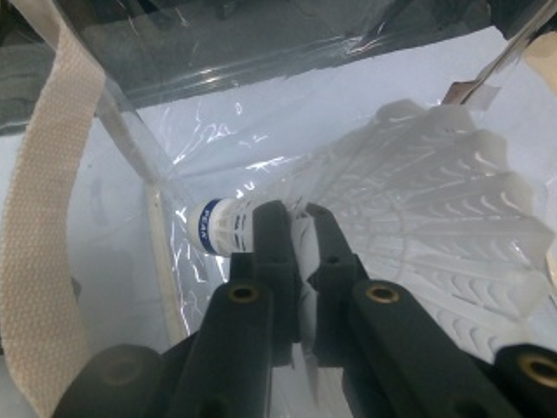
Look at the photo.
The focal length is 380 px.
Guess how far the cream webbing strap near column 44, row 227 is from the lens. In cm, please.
~11.6 cm
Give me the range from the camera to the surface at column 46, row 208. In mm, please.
~117 mm
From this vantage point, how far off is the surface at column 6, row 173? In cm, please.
~27.6 cm
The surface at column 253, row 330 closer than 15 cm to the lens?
yes
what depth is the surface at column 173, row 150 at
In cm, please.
~29.3 cm
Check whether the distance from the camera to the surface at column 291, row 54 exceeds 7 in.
yes
